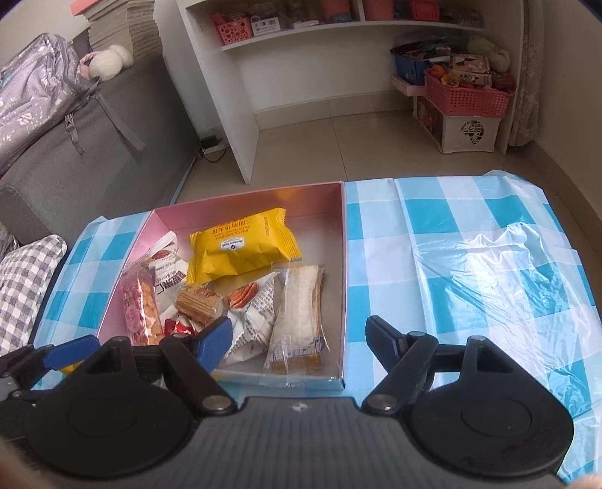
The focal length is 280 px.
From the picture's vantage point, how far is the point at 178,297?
0.230 metres

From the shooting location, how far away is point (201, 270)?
270 millimetres

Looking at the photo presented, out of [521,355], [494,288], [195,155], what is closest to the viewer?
[521,355]

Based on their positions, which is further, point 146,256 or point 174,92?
point 174,92

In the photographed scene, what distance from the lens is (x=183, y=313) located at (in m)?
0.232

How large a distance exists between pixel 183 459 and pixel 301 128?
1.250 meters

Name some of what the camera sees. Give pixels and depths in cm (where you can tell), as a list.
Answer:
- blue-and-white tablecloth (432, 225): 28.9 cm
- small biscuit packet (199, 301): 23.0 cm
- pink box (343, 263): 22.3 cm
- clear plastic sheet (500, 271)
- long pale bar (301, 312): 20.2 cm
- big yellow packet (240, 245): 26.6 cm

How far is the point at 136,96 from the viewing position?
0.669 m

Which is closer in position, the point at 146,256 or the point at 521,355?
the point at 521,355

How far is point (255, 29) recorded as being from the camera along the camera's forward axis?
0.730 m

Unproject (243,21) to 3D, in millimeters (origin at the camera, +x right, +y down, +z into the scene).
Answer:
(-181, -787, 681)

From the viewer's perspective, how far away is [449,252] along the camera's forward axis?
0.865 ft

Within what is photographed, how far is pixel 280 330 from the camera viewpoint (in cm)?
19.7

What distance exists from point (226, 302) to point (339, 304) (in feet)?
0.335

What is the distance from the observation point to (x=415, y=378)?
0.065 metres

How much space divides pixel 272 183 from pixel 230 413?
0.924 meters

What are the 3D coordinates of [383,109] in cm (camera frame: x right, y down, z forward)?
(38.7, -66.7, 111.3)

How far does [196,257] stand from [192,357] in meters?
0.223
